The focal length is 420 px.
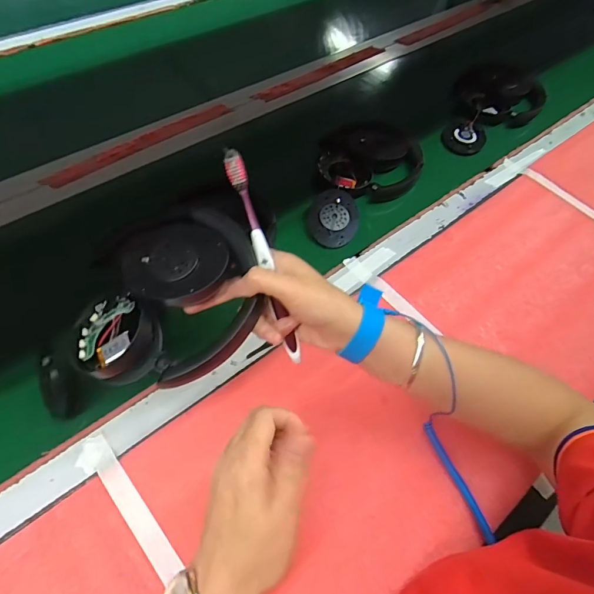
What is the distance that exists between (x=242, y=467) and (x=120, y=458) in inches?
7.35

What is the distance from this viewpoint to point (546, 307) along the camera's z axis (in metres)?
0.51

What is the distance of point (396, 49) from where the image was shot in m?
0.82

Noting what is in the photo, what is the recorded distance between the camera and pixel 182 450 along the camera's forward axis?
0.41 metres

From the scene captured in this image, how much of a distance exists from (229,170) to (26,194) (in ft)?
1.28

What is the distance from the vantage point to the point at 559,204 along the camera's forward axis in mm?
595

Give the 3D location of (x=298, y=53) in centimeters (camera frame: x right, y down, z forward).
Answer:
(0.3, -47.7, 81.7)

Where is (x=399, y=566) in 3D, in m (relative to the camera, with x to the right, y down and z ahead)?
(0.090, 0.236, 0.365)

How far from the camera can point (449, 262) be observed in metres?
0.55

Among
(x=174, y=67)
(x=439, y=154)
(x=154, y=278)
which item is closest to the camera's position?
(x=154, y=278)

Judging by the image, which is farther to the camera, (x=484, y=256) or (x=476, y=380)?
(x=484, y=256)

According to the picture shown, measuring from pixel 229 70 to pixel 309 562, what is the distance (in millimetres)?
811

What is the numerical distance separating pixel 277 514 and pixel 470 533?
0.23 metres

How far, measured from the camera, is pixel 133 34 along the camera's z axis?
798mm

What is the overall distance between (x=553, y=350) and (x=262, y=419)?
1.241ft

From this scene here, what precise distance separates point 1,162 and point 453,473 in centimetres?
84.9

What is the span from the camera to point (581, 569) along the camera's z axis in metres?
0.24

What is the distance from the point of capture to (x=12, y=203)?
1.824ft

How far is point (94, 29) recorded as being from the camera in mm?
793

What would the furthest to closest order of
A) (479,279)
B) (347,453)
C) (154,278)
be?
1. (479,279)
2. (347,453)
3. (154,278)

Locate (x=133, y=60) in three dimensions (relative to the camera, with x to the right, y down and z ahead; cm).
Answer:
(-28.9, -41.7, 73.5)

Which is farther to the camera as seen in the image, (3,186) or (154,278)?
(3,186)
